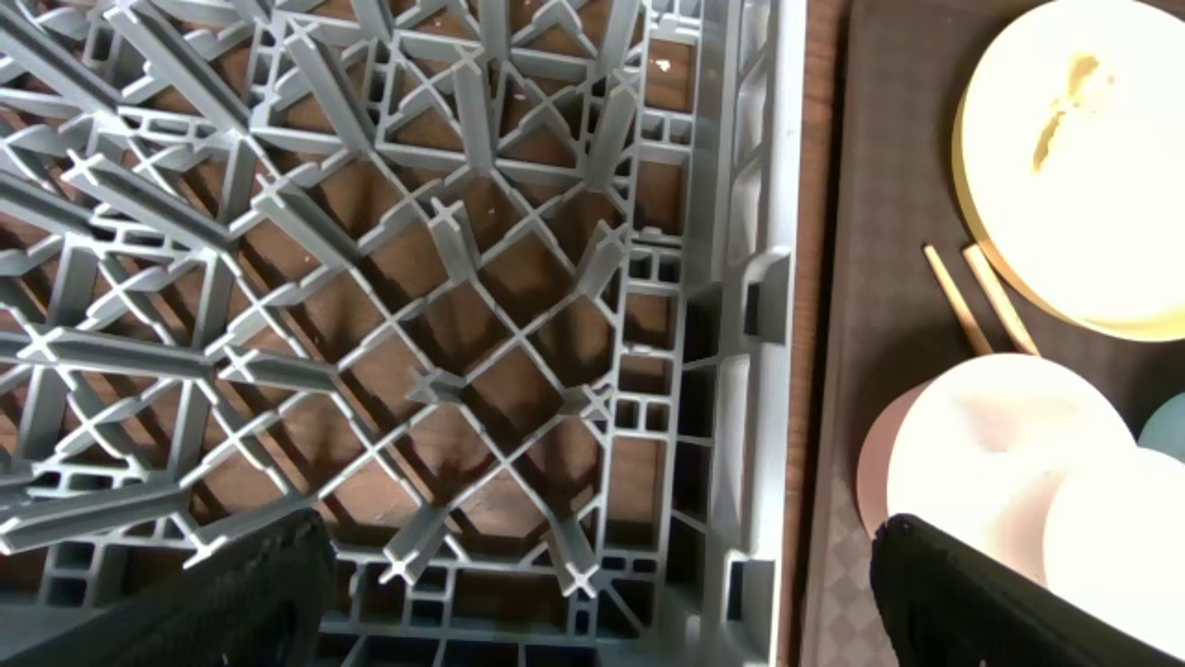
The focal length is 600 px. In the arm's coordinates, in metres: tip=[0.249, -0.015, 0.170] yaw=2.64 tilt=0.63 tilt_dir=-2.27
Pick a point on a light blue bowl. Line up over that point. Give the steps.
Light blue bowl: at (1158, 432)
Where the gripper would land: (538, 472)
Gap right in the image ≈ 0.317 m
Gap up in the image ≈ 0.020 m
Image right, in the arm's axes = (cos(yaw), sin(yaw)) = (cos(2.64), sin(2.64)) = (-0.877, 0.481)
Image up, in the arm's axes = (-sin(yaw), cos(yaw)) = (-0.481, -0.877)
Move = gap right · image right + gap up · image up = 0.317 · (-0.877, 0.481) + 0.020 · (-0.481, -0.877) = (-0.288, 0.135) m
New position = tip + move = (0.249, -0.015) + (-0.288, 0.135) = (-0.039, 0.120) m
Length of the move = √((-0.288)² + 0.135²) = 0.318 m
Lined up before moving (within 0.02 m)? 0.318 ≥ 0.02, so no
